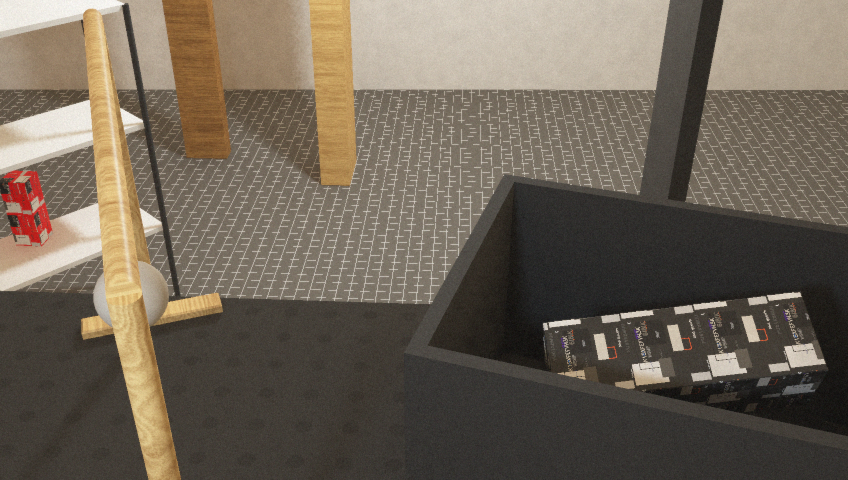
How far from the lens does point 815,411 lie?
86.4 cm

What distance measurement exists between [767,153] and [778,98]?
2.151ft

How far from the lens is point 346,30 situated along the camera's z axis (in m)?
3.041

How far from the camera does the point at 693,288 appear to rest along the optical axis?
839mm

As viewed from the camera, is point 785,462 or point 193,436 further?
point 193,436

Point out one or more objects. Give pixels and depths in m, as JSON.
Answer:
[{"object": "box", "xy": [698, 352], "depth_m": 0.673}]

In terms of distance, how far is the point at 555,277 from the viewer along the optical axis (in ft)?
2.903

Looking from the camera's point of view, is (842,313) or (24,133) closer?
(842,313)

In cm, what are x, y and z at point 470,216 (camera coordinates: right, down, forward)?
(16.9, -8.5, 307.6)

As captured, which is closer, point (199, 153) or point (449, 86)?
point (199, 153)

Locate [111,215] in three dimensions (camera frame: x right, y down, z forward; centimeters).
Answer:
(-17.7, -1.4, 48.0)

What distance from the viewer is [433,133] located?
12.103ft

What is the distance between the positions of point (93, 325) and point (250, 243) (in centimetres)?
193.9

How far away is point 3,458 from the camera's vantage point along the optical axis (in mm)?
826

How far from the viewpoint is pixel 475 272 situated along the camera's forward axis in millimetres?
742

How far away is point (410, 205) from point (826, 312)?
2.385 m

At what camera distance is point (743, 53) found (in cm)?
404.2

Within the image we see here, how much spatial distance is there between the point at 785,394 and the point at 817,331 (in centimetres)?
16.2
